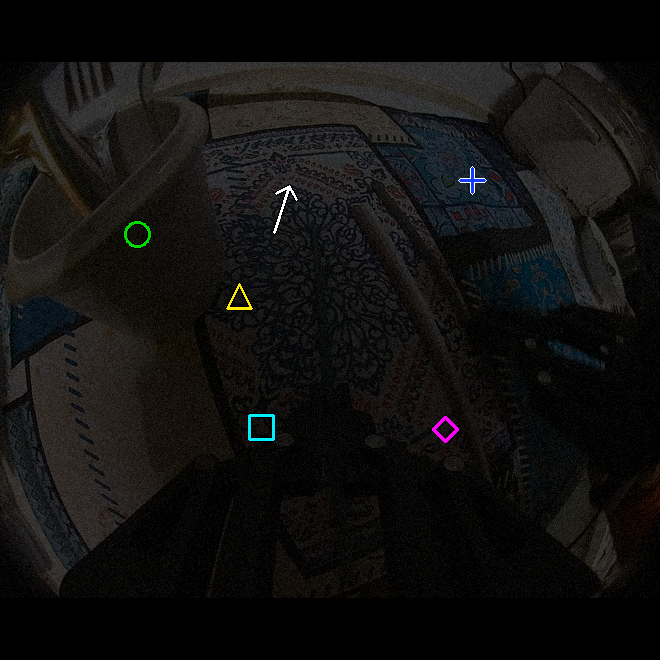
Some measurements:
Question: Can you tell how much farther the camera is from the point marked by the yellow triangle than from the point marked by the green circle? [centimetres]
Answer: 8.4

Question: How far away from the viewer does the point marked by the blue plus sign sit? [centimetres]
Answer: 21.7

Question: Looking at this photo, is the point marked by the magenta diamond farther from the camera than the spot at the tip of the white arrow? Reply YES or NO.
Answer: NO.

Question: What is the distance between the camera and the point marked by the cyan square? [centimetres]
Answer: 11.9

